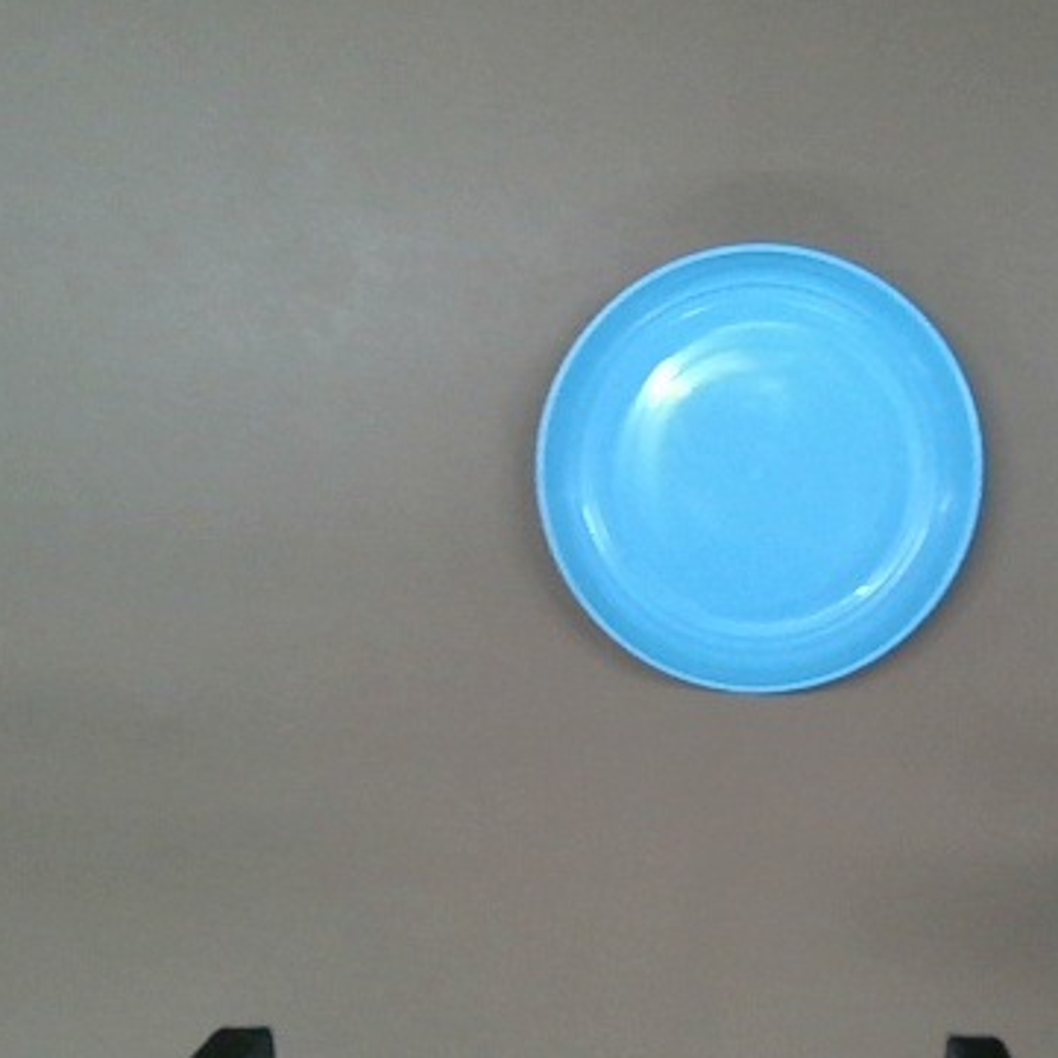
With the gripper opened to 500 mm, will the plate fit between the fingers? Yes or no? Yes
